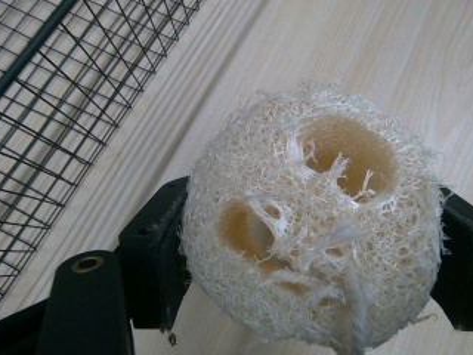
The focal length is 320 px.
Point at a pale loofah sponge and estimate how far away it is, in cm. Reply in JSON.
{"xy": [312, 227], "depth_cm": 6.0}
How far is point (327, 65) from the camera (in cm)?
20.4
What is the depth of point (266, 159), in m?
0.064
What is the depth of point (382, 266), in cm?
5.8
